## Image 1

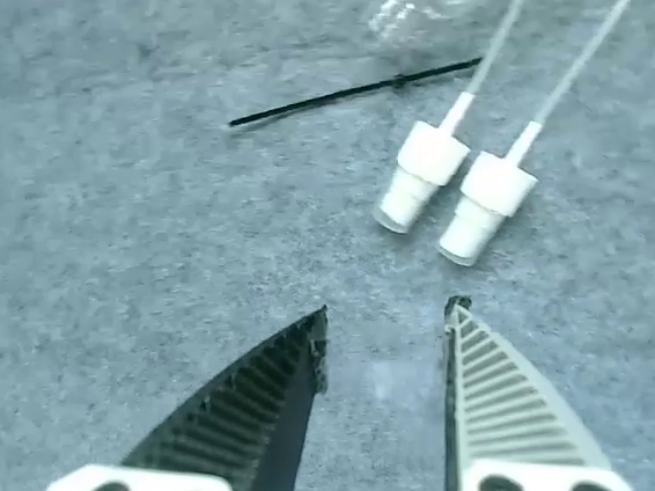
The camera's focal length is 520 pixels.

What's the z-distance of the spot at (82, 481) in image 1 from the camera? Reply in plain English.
77 millimeters or so.
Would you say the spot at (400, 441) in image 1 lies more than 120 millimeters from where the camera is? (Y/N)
Y.
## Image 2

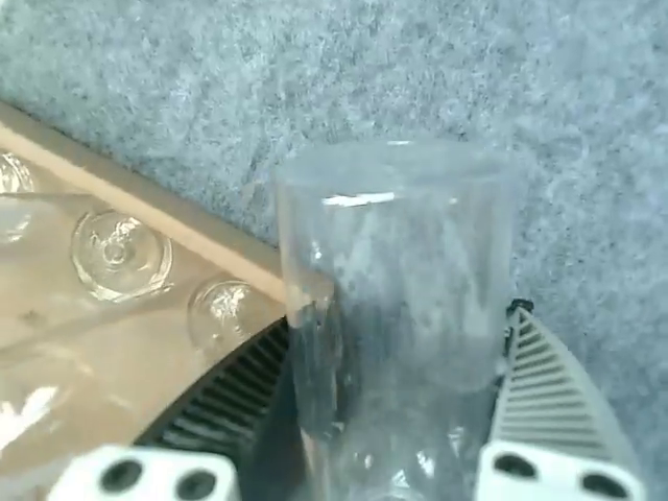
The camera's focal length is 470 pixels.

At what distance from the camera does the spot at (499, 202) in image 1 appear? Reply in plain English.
Depth: 187 millimeters.
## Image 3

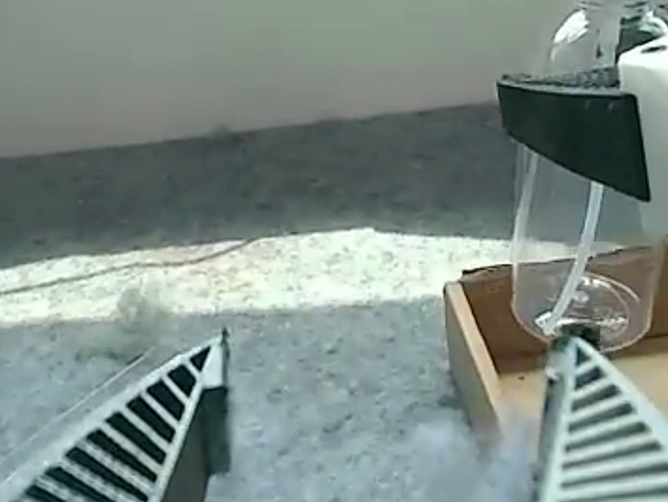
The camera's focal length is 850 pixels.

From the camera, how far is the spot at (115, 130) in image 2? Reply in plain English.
Maybe 164 millimeters.
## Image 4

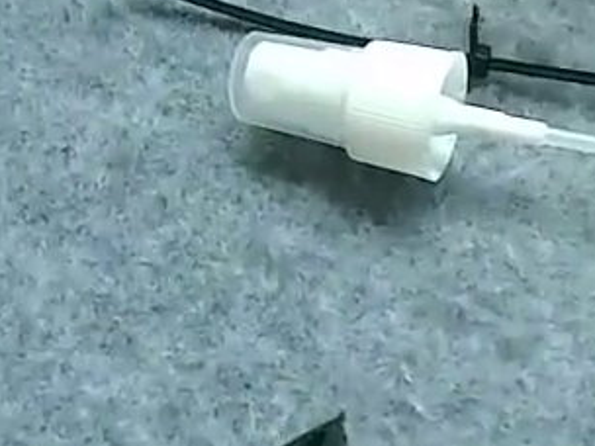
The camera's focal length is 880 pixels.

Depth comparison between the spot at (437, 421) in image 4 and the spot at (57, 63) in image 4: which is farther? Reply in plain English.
The more distant is the spot at (57, 63) in image 4.
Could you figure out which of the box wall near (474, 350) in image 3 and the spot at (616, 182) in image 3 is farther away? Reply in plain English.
The farther one is the box wall near (474, 350) in image 3.
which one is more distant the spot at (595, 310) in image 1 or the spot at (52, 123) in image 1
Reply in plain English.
That would be the spot at (52, 123) in image 1.
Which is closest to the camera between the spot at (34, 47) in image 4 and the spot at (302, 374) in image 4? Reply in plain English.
The spot at (302, 374) in image 4 is closer.
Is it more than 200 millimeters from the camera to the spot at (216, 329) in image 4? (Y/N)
N.
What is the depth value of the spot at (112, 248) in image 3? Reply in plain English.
About 402 millimeters.
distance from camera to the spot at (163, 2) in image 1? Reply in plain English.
236 millimeters from the camera.
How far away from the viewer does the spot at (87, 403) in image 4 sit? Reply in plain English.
Looks like 169 millimeters.
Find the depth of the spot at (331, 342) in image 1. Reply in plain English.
Somewhere near 236 millimeters.
